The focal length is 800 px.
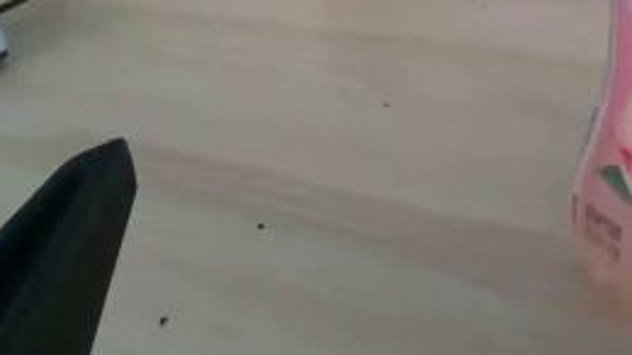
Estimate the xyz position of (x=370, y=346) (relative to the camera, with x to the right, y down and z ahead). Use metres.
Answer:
(0.017, 0.050, 0.236)

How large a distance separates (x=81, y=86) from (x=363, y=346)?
249 mm

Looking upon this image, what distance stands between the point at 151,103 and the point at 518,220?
197mm

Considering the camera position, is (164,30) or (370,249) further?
(164,30)

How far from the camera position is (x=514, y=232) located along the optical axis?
27.4cm

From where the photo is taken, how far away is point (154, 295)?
270 millimetres

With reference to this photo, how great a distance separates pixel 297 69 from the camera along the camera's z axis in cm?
41.3

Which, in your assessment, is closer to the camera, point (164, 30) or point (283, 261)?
point (283, 261)

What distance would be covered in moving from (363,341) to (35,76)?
0.281 meters

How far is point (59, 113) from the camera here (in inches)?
15.74

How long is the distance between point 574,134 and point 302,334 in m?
0.154

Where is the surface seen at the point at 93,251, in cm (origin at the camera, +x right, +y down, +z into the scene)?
(-2.7, 0.9, 10.2)

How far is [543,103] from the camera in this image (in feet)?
1.157

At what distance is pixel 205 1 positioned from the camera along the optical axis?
519 millimetres

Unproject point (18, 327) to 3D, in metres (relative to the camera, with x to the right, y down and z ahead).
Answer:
(-0.030, 0.015, 0.084)

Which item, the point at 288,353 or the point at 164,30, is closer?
the point at 288,353

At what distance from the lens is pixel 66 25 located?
0.508 m

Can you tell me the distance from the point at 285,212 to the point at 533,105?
0.128m

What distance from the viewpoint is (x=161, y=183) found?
33.1 cm

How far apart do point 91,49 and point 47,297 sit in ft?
1.309

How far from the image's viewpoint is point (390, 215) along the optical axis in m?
0.292
